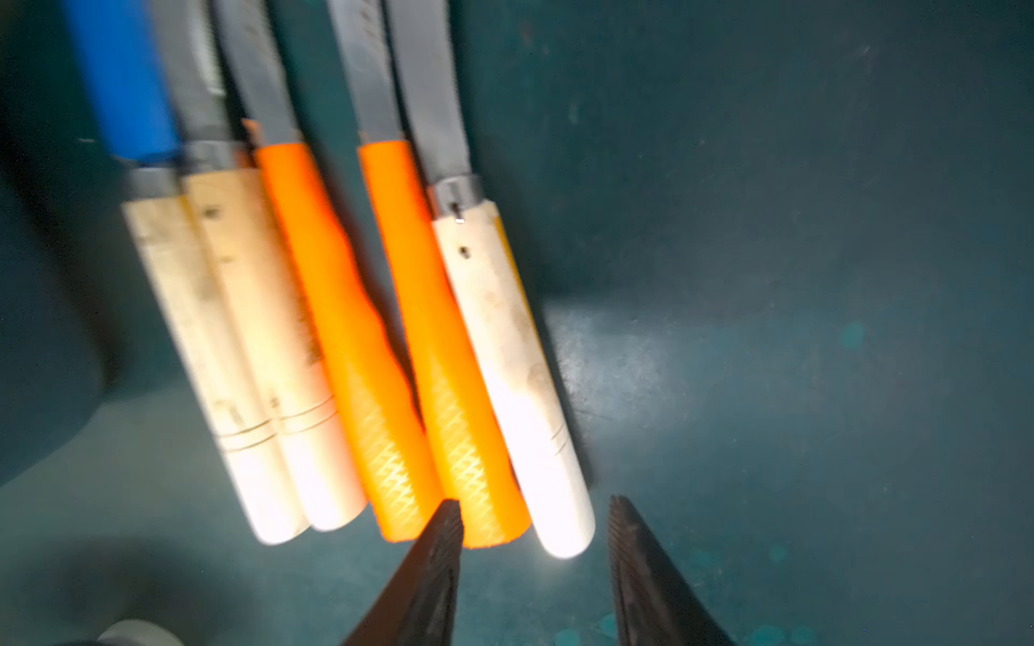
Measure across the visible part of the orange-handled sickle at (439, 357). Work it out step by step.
Physical span: about 14.1 cm
Opposite edges: (370, 143), (499, 543)
Apparent span = sqrt((499 - 370)^2 + (543 - 143)^2) = 420 px
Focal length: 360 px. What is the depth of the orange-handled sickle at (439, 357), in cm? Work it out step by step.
Depth = focal length * physical span / apparent span = 360 * 14.1 / 420 = 12.1 cm
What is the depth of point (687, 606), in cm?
6.3
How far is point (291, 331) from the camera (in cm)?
12.3
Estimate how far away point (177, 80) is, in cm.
10.8
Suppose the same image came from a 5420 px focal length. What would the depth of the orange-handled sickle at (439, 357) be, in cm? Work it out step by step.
Depth = focal length * physical span / apparent span = 5420 * 14.1 / 420 = 182.0 cm
